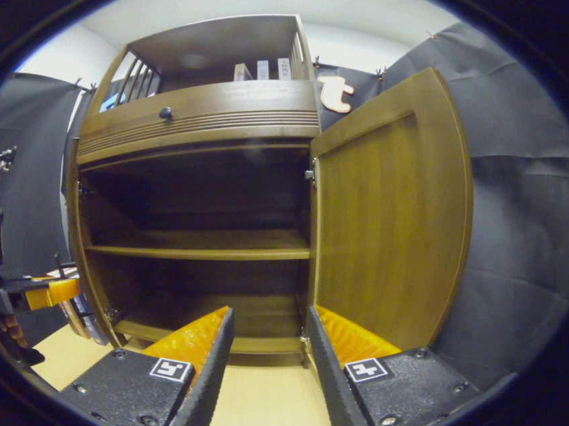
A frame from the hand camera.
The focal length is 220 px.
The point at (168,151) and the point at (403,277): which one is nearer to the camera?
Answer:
The point at (403,277)
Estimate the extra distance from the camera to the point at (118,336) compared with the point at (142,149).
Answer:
51 mm
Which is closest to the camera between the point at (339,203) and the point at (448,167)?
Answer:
The point at (448,167)
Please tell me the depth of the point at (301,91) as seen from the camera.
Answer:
355 mm
